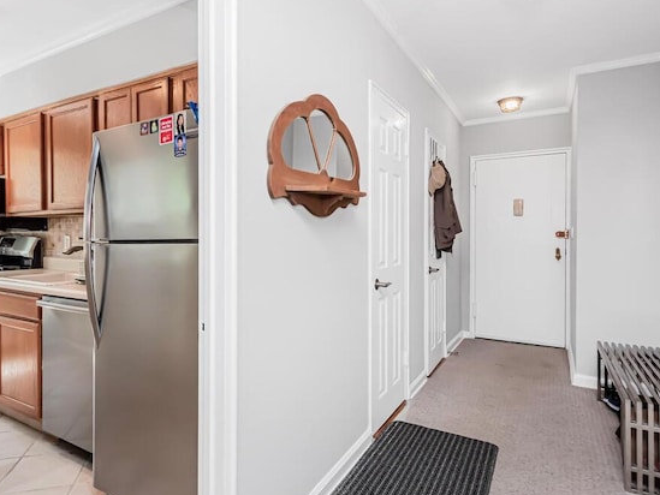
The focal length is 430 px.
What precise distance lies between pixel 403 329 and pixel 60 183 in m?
2.56

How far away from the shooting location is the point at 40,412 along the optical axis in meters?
2.36

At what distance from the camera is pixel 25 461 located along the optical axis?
2.21 m

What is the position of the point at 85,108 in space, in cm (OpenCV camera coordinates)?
(-155, -88, 263)

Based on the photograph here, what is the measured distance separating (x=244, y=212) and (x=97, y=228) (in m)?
0.78

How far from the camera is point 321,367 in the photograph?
1888mm

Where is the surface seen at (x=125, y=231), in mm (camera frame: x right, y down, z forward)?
(-825, -66, 1683)

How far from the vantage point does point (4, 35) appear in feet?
8.84

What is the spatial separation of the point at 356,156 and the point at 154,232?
103cm

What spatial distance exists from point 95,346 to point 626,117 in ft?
12.4

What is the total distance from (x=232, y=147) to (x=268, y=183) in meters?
0.22

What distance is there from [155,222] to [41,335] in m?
1.33

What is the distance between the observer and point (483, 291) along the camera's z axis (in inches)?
192

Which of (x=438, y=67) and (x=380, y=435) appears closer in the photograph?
(x=380, y=435)

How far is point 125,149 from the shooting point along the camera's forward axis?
1.68 metres

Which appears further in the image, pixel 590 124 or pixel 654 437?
pixel 590 124

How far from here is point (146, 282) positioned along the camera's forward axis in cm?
163

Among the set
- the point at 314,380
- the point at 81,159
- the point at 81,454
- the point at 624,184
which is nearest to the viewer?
the point at 314,380

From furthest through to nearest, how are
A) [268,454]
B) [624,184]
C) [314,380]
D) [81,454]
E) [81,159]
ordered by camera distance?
[624,184]
[81,159]
[81,454]
[314,380]
[268,454]

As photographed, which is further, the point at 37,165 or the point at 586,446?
the point at 37,165

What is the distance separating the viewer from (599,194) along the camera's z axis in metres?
3.32

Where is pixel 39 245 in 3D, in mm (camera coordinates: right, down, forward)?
(-2386, -15, 3393)

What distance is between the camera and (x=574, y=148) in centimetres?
376
